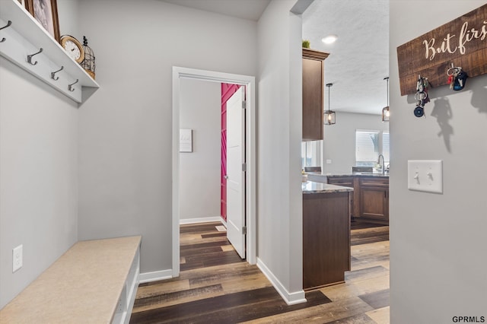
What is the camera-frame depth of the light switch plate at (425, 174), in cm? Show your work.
Opposite edges: (407, 176), (442, 176)
Actual span parallel to the image plane ≈ 12.6 cm
Span in the image = 442 - 407 = 35 px
Focal length ≈ 230 px
Depth = focal length × actual span / span in the image = 230 × 12.6 / 35 = 82.8 cm
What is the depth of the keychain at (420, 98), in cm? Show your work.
Opposite edges: (423, 77), (420, 117)
Actual span parallel to the image plane ≈ 14.2 cm
Span in the image = √((423 - 420)² + (117 - 77)²) = 40 px
Depth = focal length × actual span / span in the image = 230 × 14.2 / 40 = 81.7 cm
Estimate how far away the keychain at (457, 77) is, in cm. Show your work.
Opposite edges: (453, 63), (453, 90)
Actual span parallel to the image plane ≈ 8.2 cm
Span in the image = 90 - 63 = 27 px
Depth = focal length × actual span / span in the image = 230 × 8.2 / 27 = 69.9 cm
